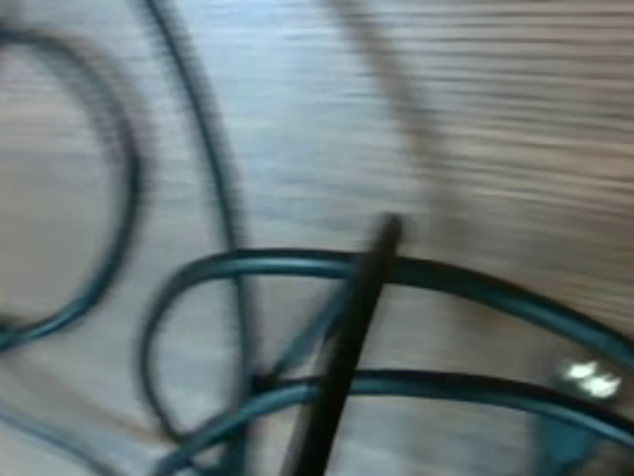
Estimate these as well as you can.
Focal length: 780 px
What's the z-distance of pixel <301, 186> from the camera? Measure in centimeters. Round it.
23 centimeters
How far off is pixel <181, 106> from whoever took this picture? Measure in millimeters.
242 millimeters
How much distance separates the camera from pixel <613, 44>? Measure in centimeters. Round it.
18 centimeters
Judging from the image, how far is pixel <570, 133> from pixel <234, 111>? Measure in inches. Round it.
4 inches
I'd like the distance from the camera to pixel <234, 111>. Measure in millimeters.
233 millimeters
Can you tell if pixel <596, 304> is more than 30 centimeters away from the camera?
No
